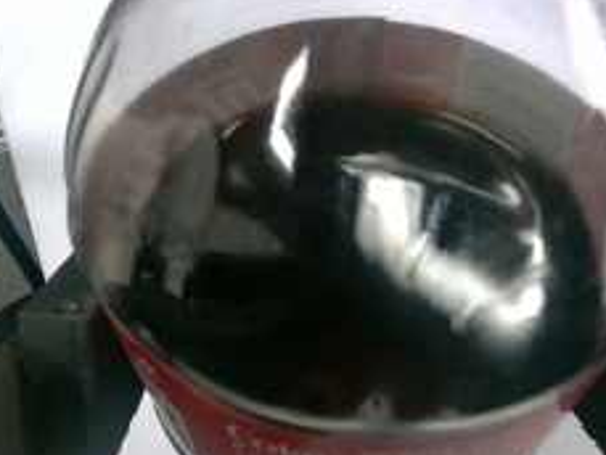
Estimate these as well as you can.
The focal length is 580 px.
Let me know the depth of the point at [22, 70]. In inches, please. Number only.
12.4
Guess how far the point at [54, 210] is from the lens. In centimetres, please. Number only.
25.0
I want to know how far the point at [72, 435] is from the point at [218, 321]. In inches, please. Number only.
1.2
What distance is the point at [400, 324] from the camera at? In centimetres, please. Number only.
5.9
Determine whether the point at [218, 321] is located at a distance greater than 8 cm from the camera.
No.
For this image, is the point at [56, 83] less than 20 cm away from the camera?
No.
